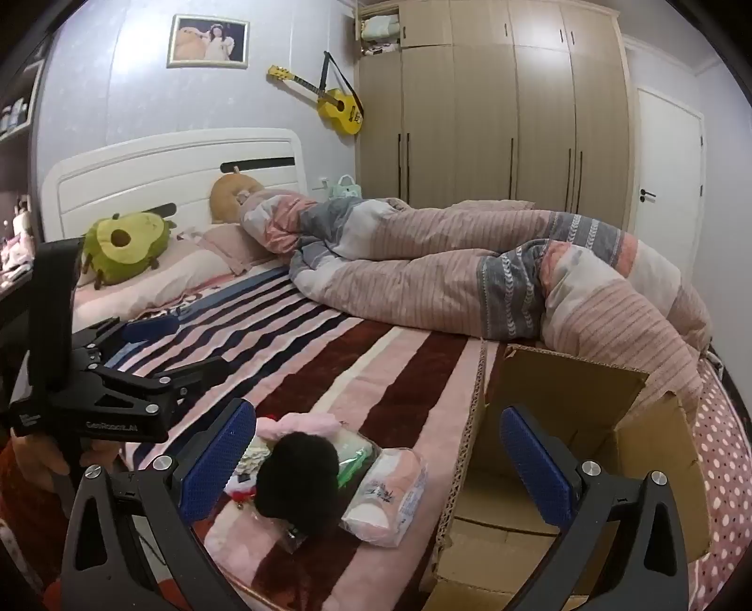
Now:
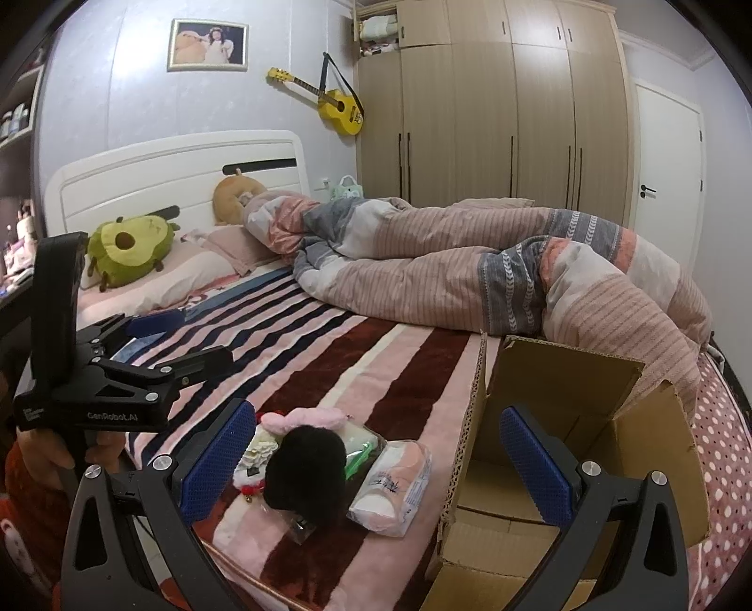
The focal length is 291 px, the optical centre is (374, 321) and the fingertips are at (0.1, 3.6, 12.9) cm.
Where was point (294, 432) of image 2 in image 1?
[287, 438]
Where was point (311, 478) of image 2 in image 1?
[303, 487]
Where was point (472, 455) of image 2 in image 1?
[470, 464]
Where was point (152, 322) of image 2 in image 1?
[147, 326]
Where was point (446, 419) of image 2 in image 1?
[442, 427]
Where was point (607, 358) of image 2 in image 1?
[610, 369]
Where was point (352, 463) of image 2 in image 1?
[345, 471]
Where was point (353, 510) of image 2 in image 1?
[346, 520]
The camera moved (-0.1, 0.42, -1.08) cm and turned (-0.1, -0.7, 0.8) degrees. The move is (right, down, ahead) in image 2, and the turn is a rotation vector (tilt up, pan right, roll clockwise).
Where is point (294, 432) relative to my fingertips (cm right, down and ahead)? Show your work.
In image 1: (287, 438)
Lens distortion: small
Corrected for the turn = (287, 438) rotated by (0.1, 0.7, -0.8) degrees = (293, 438)
Parallax in y = 438 - 432 = 6 px, too small to triangulate
Depth: about 26.8 cm
Right of the camera: about -8.0 cm
Down from the camera: about 11.1 cm
Offset = (right, down, depth) - fingertips = (-8.0, 11.1, 26.8) - (0.1, 3.6, 12.9) = (-8.1, 7.5, 13.9) cm
Would the fingertips close on that exact spot? no
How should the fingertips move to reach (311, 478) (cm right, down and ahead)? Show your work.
In image 1: (303, 487)
Lens distortion: too large to triangulate
Depth: about 22.9 cm
Right of the camera: about -5.7 cm
Down from the camera: about 14.1 cm
Offset = (right, down, depth) - fingertips = (-5.7, 14.1, 22.9) - (0.1, 3.6, 12.9) = (-5.8, 10.5, 10.0) cm
Would the fingertips close on that exact spot? no
